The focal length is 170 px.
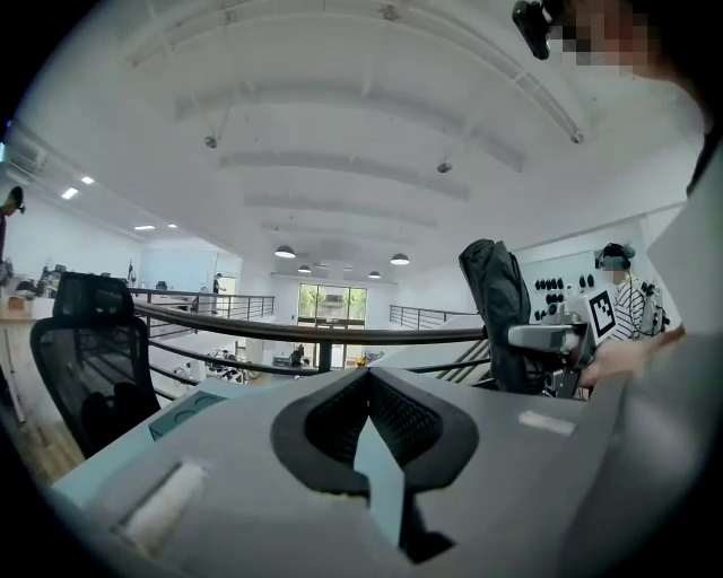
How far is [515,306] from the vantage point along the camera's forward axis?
18.0 cm

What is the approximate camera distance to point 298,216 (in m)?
4.415

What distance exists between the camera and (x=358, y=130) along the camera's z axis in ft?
6.917

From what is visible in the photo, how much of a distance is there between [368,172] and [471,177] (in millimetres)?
2049

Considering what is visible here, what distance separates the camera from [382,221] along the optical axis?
4613 mm

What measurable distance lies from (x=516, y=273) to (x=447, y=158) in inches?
132.52

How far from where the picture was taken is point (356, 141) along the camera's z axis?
235.2 centimetres

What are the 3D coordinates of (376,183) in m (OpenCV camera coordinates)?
(0.307, -2.196, 3.330)

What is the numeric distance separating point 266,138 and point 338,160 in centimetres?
138.4

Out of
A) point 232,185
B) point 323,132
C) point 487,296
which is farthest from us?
point 232,185

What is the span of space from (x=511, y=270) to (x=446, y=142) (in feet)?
10.226

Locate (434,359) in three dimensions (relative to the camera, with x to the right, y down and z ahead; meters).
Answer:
(1.041, 1.072, 2.252)

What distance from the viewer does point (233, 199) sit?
3.272m

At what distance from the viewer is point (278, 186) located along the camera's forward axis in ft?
11.219

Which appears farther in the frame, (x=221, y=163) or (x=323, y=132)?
(x=221, y=163)

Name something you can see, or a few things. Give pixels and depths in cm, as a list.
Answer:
- umbrella (497, 312): 19.4 cm

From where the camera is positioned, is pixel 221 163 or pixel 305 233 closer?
pixel 221 163

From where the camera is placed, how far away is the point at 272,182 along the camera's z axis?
3.247 metres
